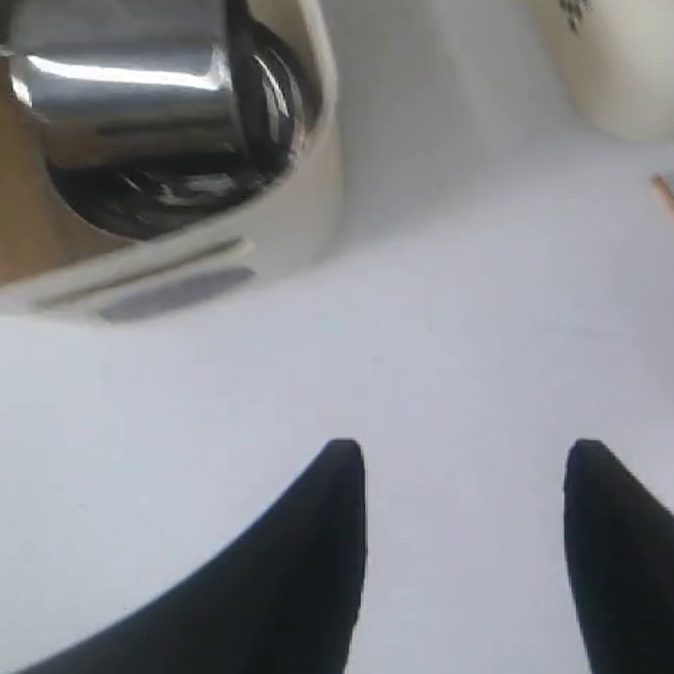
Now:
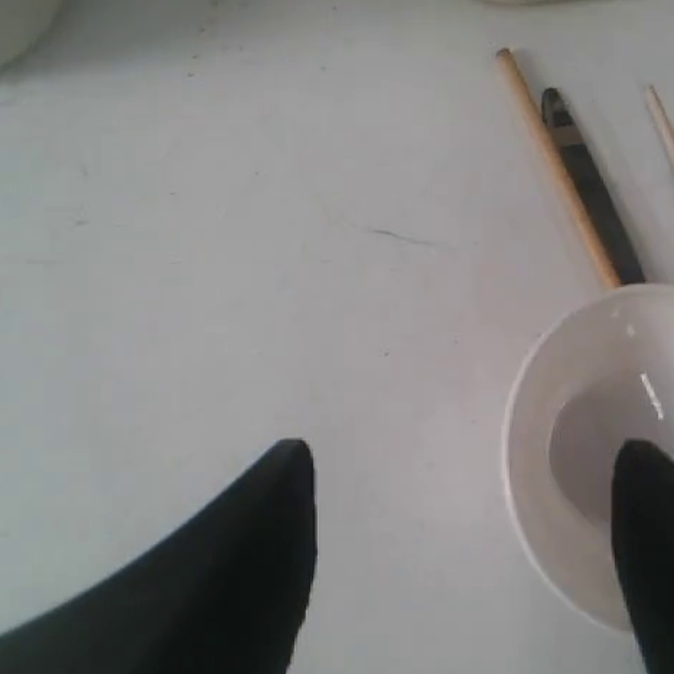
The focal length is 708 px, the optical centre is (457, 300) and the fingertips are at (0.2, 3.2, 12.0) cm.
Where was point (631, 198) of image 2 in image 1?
out of view
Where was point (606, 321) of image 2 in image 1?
out of view
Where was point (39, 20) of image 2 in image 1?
[326, 228]
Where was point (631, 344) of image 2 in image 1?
out of view
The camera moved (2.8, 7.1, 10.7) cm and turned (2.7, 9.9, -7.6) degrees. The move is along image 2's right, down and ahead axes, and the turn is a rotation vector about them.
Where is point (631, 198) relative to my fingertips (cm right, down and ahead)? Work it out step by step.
In image 1: out of view, so can't triangulate
Depth by eye ≈ 31.7 cm
Right of the camera = (x − centre x) × depth ÷ focal length = (631 − 457) × 31.7 ÷ 708 = 7.8 cm
Down from the camera = (y − centre y) × depth ÷ focal length = (198 − 300) × 31.7 ÷ 708 = -4.6 cm
From the fingertips = (right, down, depth) − fingertips = (7.8, -4.6, 31.7) − (0.2, 3.2, 12.0) = (7.6, -7.8, 19.7) cm
Between the fingers? no
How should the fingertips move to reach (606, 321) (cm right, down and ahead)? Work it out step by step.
In image 1: out of view, so can't triangulate
Depth by eye ≈ 25.8 cm
Right of the camera = (x − centre x) × depth ÷ focal length = (606 − 457) × 25.8 ÷ 708 = 5.4 cm
Down from the camera = (y − centre y) × depth ÷ focal length = (321 − 300) × 25.8 ÷ 708 = 0.8 cm
From the fingertips = (right, down, depth) − fingertips = (5.4, 0.8, 25.8) − (0.2, 3.2, 12.0) = (5.2, -2.4, 13.8) cm
Between the fingers? no
